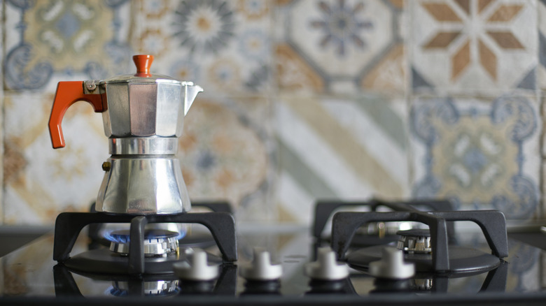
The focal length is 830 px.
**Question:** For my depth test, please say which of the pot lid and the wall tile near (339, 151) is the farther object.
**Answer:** The wall tile.

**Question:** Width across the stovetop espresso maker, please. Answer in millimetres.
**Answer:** Around 143 mm.

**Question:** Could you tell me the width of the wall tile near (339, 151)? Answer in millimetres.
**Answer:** Around 183 mm.

